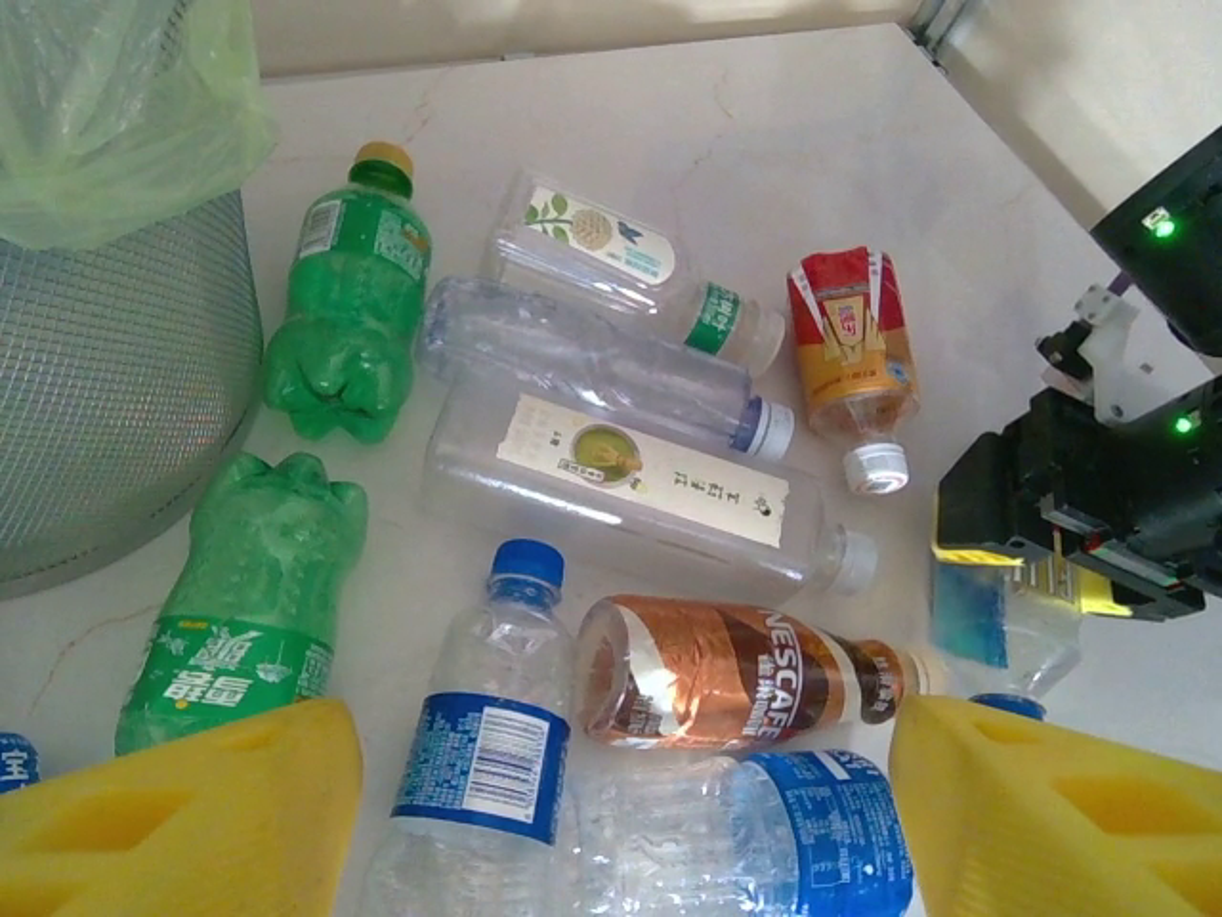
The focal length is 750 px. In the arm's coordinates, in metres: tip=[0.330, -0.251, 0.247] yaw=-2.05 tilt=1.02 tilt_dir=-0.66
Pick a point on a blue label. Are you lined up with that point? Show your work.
Blue label: at (485, 765)
Spot straight below the gripper: (479, 843)
Error right in the picture ~ 0.001 m
Error up in the picture ~ 0.023 m
Picture right, in the arm's axes = (cos(yaw), sin(yaw)) = (cos(-2.05), sin(-2.05)) = (-0.461, -0.887)
Picture up, in the arm's axes = (-sin(yaw), cos(yaw)) = (0.887, -0.461)
Move = error right * picture right + error up * picture up = 0.001 * (-0.461, -0.887) + 0.023 * (0.887, -0.461) = (0.020, -0.011) m
Goal = tip + move = (0.330, -0.251) + (0.020, -0.011) = (0.350, -0.262) m
Distance to move = sqrt(0.020**2 + (-0.011)**2) = 0.023 m
Lined up (within 0.02 m)? 0.023 >= 0.02, so no
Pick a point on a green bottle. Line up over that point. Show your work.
Green bottle: at (337, 371)
Spot straight below the gripper: (479, 843)
Error right in the picture ~ -0.072 m
Error up in the picture ~ 0.172 m
Picture right, in the arm's axes = (cos(yaw), sin(yaw)) = (cos(-2.05), sin(-2.05)) = (-0.461, -0.887)
Picture up, in the arm's axes = (-sin(yaw), cos(yaw)) = (0.887, -0.461)
Move = error right * picture right + error up * picture up = -0.072 * (-0.461, -0.887) + 0.172 * (0.887, -0.461) = (0.186, -0.015) m
Goal = tip + move = (0.330, -0.251) + (0.186, -0.015) = (0.516, -0.266) m
Distance to move = sqrt(0.186**2 + (-0.015)**2) = 0.187 m
Lined up already (within 0.02 m)? 0.187 >= 0.02, so no
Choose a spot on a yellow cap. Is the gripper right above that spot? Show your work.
Yellow cap: at (384, 151)
Spot straight below the gripper: (479, 843)
Error right in the picture ~ -0.074 m
Error up in the picture ~ 0.312 m
Picture right, in the arm's axes = (cos(yaw), sin(yaw)) = (cos(-2.05), sin(-2.05)) = (-0.461, -0.887)
Picture up, in the arm's axes = (-sin(yaw), cos(yaw)) = (0.887, -0.461)
Move = error right * picture right + error up * picture up = -0.074 * (-0.461, -0.887) + 0.312 * (0.887, -0.461) = (0.311, -0.078) m
Goal = tip + move = (0.330, -0.251) + (0.311, -0.078) = (0.641, -0.329) m
Distance to move = sqrt(0.311**2 + (-0.078)**2) = 0.321 m
Lined up (within 0.02 m)? 0.321 >= 0.02, so no
